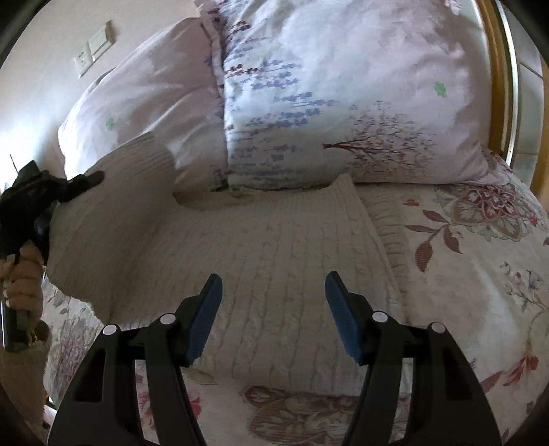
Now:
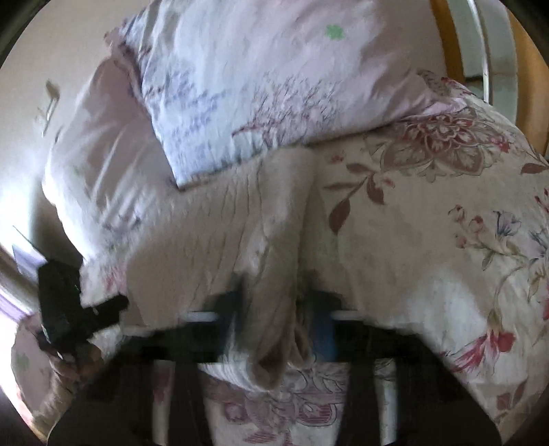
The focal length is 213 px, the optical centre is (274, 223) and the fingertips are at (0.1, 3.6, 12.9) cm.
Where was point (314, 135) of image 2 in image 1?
[400, 175]
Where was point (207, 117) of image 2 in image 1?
[304, 118]
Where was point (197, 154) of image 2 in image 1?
[274, 153]
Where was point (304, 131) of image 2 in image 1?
[394, 168]
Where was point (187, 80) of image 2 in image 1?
[290, 73]
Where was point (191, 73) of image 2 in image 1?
[297, 68]
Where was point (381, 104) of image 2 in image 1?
[457, 165]
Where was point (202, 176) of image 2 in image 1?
[270, 180]
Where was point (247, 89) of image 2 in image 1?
[357, 108]
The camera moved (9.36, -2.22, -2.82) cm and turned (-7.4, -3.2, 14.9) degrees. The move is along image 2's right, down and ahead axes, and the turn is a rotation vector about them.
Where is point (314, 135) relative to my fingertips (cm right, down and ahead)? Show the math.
In image 1: (400, 175)
Lens distortion: too large to triangulate
Depth by eye ≈ 22.8 cm
Right of the camera ≈ 4.7 cm
Down from the camera ≈ -10.1 cm
Offset = (right, down, depth) - fingertips = (4.7, -10.1, 22.8) - (0.1, 3.6, 12.9) = (4.6, -13.7, 9.9) cm
If I closed now, would that point be between the fingertips? no
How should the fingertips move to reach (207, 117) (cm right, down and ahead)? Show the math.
In image 1: (304, 118)
Lens distortion: too large to triangulate
Depth by eye ≈ 23.4 cm
Right of the camera ≈ -8.3 cm
Down from the camera ≈ -13.3 cm
Offset = (right, down, depth) - fingertips = (-8.3, -13.3, 23.4) - (0.1, 3.6, 12.9) = (-8.4, -16.9, 10.5) cm
If I closed now, would that point be between the fingertips? no
